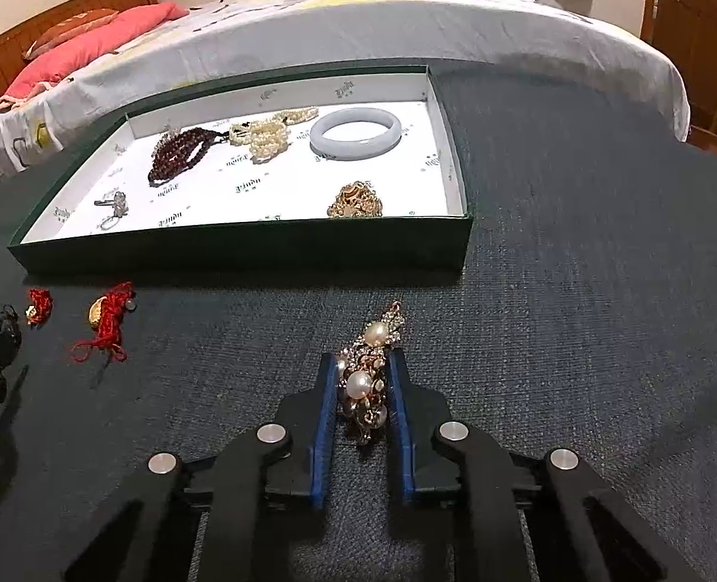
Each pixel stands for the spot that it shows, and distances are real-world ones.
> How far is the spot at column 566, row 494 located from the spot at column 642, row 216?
8.4 inches.
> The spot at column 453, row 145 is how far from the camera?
7.3 inches.
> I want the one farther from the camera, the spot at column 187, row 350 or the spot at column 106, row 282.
The spot at column 106, row 282.
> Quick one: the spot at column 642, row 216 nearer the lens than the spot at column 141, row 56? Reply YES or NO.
YES.
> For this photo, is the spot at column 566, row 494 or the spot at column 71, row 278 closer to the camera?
The spot at column 566, row 494.
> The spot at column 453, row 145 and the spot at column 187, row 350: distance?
6.9 inches.
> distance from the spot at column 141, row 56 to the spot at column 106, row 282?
23.0 inches.
